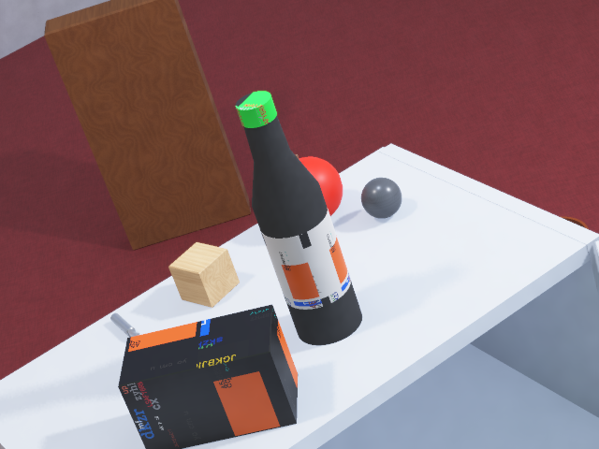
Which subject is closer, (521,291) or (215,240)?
(521,291)

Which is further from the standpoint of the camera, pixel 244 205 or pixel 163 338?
pixel 244 205

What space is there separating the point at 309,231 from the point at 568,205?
1960 millimetres

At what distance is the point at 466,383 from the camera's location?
1.558m

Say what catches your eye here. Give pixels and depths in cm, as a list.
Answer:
- bottle [298,230]: 123.3 cm
- block [204,274]: 138.0 cm

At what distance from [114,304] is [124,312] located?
1.886m

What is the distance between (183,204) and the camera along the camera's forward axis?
342.7cm

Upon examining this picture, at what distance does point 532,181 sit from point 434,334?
2021mm

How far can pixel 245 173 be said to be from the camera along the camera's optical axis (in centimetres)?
363.9

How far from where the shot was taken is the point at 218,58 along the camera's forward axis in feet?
14.001

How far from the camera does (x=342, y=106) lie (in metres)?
3.794

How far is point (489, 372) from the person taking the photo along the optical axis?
156.2 centimetres

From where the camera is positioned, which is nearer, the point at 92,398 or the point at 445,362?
the point at 92,398

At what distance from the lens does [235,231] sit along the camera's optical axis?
341.8 centimetres

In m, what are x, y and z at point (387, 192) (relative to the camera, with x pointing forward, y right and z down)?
(1.417, 0.083, -0.031)

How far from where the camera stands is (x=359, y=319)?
4.281 feet

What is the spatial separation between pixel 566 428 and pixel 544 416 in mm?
31

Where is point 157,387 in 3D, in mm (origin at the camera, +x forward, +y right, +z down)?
(1196, -114, 131)
